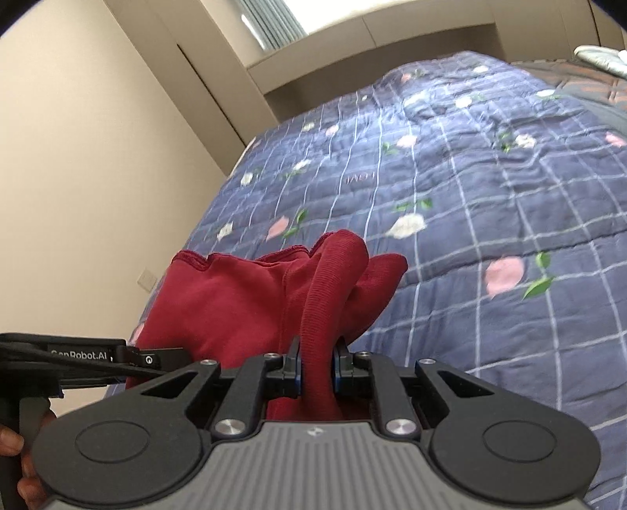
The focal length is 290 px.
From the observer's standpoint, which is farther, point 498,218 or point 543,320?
point 498,218

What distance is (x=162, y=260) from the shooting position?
54.19 inches

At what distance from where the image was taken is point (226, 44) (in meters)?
1.18

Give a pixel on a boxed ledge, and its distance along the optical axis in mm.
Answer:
[390, 38], 1070 mm

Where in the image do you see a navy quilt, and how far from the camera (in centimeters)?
[489, 188], 30.8 centimeters

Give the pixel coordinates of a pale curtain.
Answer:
(274,23)

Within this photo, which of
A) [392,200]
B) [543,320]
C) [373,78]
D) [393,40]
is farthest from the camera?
[373,78]

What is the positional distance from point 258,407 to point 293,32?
81.82 inches

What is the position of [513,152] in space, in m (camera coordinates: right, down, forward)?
(0.289, -0.179, 0.332)

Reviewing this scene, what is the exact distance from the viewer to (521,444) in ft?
0.14

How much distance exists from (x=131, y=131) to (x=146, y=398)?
67.95 inches

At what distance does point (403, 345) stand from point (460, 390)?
0.18 metres

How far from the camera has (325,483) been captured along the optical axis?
0.04 metres

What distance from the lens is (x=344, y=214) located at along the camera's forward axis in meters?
0.44

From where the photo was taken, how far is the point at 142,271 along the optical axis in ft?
4.11

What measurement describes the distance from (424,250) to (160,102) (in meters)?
1.86

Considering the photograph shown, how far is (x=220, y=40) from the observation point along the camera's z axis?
3.810ft

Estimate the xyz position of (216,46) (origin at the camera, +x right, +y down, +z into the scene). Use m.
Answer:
(-0.570, -1.269, 1.190)

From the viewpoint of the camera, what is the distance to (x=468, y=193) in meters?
0.32

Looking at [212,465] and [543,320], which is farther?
[543,320]
